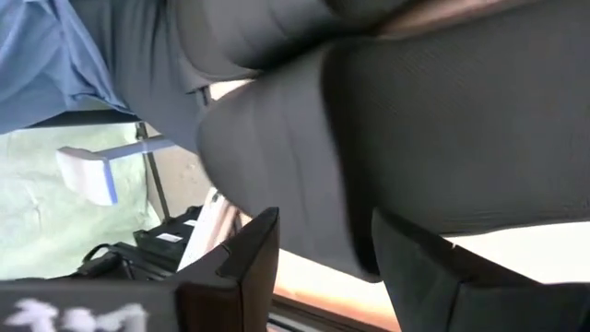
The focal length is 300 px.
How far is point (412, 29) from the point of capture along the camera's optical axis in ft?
0.460

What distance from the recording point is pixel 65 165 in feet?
2.061

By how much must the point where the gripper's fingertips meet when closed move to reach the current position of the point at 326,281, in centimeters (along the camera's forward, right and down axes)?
(13.8, 1.5, 7.4)

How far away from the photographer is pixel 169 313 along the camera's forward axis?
0.120 ft

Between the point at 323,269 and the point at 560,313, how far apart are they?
217 millimetres

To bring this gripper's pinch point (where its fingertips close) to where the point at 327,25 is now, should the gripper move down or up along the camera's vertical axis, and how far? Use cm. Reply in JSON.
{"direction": "up", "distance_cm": 7.9}

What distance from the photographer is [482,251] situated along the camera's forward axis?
0.170m

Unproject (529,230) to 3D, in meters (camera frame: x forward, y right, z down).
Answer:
(0.153, 0.119, 0.031)

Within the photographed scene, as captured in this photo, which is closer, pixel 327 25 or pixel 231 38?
pixel 327 25

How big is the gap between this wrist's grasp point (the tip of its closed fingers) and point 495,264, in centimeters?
5.5

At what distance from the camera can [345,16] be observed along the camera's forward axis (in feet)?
0.397

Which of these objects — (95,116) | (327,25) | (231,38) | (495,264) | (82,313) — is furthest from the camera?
(95,116)

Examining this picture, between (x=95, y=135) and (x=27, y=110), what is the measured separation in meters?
1.034

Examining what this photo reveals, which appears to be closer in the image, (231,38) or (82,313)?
(82,313)

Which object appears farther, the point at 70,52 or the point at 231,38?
the point at 70,52

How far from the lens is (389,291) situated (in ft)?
0.301

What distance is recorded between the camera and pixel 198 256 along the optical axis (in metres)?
0.241

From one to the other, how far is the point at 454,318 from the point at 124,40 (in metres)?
0.692

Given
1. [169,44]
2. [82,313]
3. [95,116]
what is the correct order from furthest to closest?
[95,116] > [169,44] > [82,313]

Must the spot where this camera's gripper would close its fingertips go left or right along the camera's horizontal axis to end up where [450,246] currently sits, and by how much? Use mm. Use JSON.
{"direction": "right", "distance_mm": 28}

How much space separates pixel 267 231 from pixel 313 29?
0.090 meters

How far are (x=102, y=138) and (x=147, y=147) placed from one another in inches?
39.25

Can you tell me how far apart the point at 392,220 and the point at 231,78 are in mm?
147

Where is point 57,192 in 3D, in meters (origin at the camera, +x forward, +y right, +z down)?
(1.460, -1.168, 0.112)

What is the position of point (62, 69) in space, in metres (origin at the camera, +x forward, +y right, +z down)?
(0.595, -0.467, -0.199)

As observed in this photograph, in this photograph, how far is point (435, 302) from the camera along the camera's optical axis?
67 millimetres

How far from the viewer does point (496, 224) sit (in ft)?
0.499
